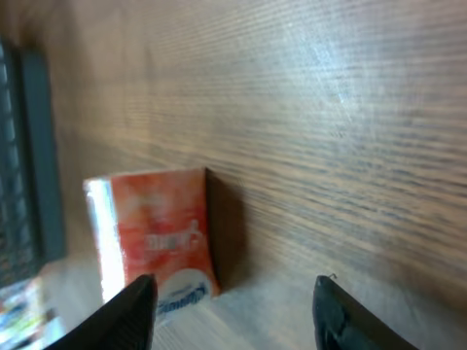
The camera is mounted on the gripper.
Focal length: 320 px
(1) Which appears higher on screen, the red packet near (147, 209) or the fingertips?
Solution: The red packet near (147, 209) is higher in the picture.
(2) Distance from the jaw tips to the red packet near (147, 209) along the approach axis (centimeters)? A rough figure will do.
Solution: 5cm ahead.
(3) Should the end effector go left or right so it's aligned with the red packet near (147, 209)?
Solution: Should be left.
